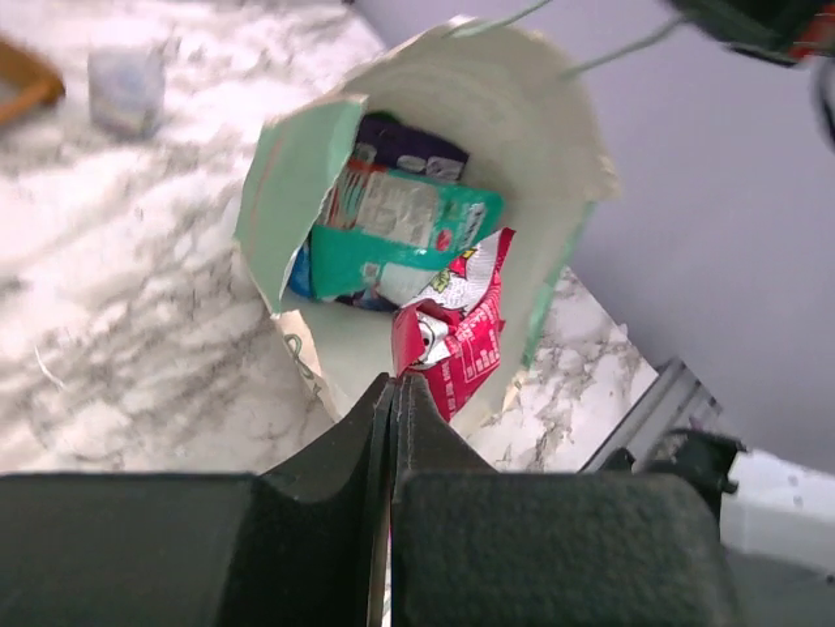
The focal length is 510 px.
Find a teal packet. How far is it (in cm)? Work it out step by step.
Pixel: (393, 227)
Endpoints: (388, 301), (416, 176)
Size in pixels = √((416 - 388)² + (301 - 176)²) = 128 px
Actual size ≈ 10.9 cm
Depth = focal length × actual size / size in pixels = 510 × 10.9 / 128 = 43.4 cm
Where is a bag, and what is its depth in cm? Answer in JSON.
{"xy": [488, 90], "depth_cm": 32.4}
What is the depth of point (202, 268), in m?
0.435
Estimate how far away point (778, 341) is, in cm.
59.9
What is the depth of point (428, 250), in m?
0.414
